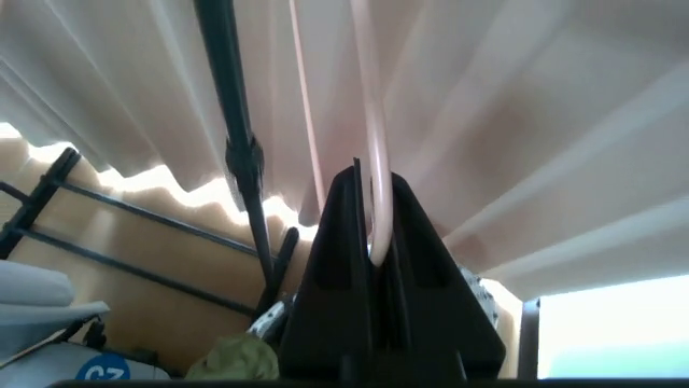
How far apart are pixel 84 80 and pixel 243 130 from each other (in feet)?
2.22

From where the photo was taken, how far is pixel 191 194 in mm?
1099

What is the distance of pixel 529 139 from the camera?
51.8cm

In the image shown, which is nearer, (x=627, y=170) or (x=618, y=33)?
(x=618, y=33)

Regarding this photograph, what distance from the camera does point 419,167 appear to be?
2.155 ft

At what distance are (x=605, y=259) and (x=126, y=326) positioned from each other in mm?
1234

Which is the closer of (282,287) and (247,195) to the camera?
(247,195)

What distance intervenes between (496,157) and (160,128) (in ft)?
2.29

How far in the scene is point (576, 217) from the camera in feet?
2.27

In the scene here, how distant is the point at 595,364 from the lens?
2.766ft

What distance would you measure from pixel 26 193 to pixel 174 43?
0.94 m

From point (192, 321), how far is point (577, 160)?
995mm

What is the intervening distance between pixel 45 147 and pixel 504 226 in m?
1.34

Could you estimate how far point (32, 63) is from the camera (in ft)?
2.15

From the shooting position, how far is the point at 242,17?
0.46 meters

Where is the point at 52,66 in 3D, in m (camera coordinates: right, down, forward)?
(-0.558, -0.243, 0.666)

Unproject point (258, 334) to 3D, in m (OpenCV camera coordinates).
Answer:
(-0.142, 0.238, 0.587)

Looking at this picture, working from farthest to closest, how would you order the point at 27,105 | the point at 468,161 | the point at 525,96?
the point at 27,105, the point at 468,161, the point at 525,96

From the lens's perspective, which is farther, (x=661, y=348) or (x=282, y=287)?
(x=282, y=287)

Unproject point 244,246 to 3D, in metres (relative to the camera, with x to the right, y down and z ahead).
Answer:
(-0.297, 0.161, 1.059)

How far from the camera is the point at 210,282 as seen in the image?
1.02 meters

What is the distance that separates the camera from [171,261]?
1.03 metres

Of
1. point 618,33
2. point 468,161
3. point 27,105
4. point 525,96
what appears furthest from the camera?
point 27,105
